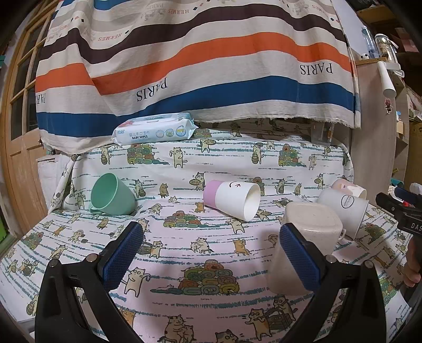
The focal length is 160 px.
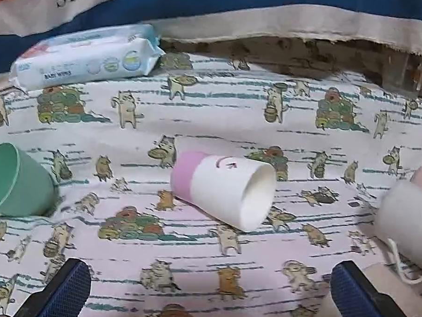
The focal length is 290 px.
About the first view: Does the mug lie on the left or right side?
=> left
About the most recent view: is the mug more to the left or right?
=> right
